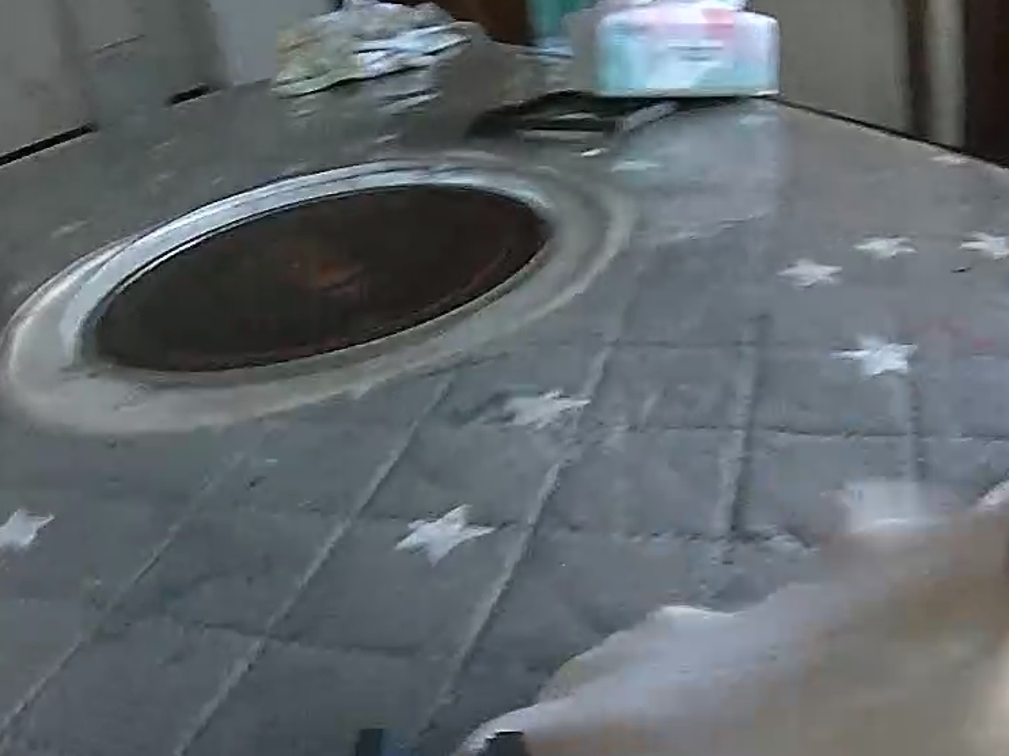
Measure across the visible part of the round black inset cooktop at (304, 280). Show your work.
Physical size ≈ 22.6 cm
Edge pixels: (93, 336), (543, 218)
Size in the image = √((543 − 93)² + (336 − 218)²) = 465 px
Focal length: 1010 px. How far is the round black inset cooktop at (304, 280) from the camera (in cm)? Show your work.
Distance from the camera = focal length × physical size / size in the image = 1010 × 22.6 / 465 = 49.1 cm
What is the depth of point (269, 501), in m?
0.31
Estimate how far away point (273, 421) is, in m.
0.35
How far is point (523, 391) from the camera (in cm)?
33.6
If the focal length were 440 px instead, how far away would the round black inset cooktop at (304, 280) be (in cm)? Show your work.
Distance from the camera = focal length × physical size / size in the image = 440 × 22.6 / 465 = 21.4 cm
